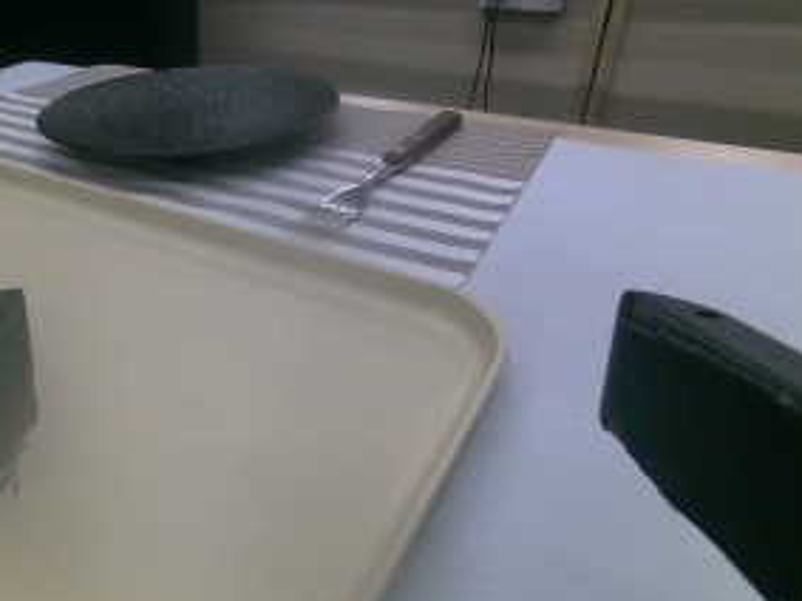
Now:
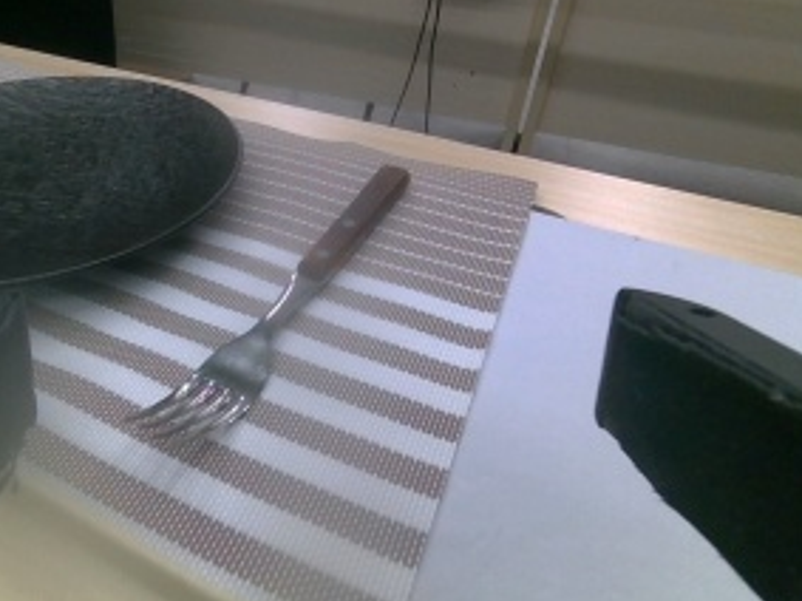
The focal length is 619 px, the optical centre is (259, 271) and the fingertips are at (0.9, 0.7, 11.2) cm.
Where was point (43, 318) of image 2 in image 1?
[211, 184]
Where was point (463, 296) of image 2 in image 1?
[500, 174]
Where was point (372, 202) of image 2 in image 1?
[435, 127]
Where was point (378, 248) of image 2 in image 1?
[439, 154]
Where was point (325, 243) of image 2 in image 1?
[401, 144]
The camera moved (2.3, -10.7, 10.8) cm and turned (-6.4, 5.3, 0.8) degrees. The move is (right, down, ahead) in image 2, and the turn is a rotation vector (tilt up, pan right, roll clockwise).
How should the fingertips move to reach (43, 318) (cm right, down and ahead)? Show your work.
Same point in image 1: (211, 184)
Lens distortion: small
With the camera's turn undone = (211, 184) rotated by (6.4, -5.3, -0.8) degrees = (149, 112)
Shift in y = 112 - 318 = -206 px
Pixels from centre = 112 - 271 = -159 px
Depth = (focal length * move down - pixels from centre * move ahead) / shift = (619 * (-10.7) - (-159) * 10.8) / (-206) = (-6623.3 - (-1717.2)) / (-206) = -4906.1 / (-206) = 23.8 cm
Right of the camera = (x - centre x) * depth / focal length = (43 - 259) * 23.8 / 619 = -8.3 cm
Down from the camera = (y - centre y) * depth / focal length = (318 - 271) * 23.8 / 619 = 1.8 cm
Offset = (right, down, depth) - fingertips = (-8.3, 1.8, 23.8) - (0.9, 0.7, 11.2) = (-9.2, 1.1, 12.6) cm
Between the fingers? no
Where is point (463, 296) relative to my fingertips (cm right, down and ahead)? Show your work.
Same point in image 1: (500, 174)
Lens distortion: small
With the camera's turn undone = (500, 174) rotated by (6.4, -5.3, -0.8) degrees = (439, 103)
Shift in y = 103 - 296 = -193 px
Pixels from centre = 103 - 271 = -168 px
Depth = (focal length * move down - pixels from centre * move ahead) / shift = (619 * (-10.7) - (-168) * 10.8) / (-193) = (-6623.3 - (-1814.4)) / (-193) = -4808.9 / (-193) = 24.9 cm
Right of the camera = (x - centre x) * depth / focal length = (463 - 259) * 24.9 / 619 = 8.2 cm
Down from the camera = (y - centre y) * depth / focal length = (296 - 271) * 24.9 / 619 = 1.0 cm
Offset = (right, down, depth) - fingertips = (8.2, 1.0, 24.9) - (0.9, 0.7, 11.2) = (7.3, 0.3, 13.7) cm
Between the fingers? no
